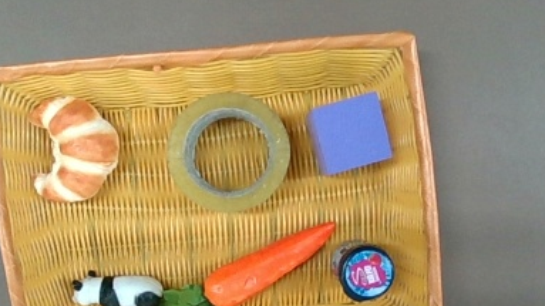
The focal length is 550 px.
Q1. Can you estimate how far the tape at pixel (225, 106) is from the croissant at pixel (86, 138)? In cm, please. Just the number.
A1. 13.1

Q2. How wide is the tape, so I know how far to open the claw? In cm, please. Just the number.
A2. 11.1

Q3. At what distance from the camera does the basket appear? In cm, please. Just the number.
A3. 56.0

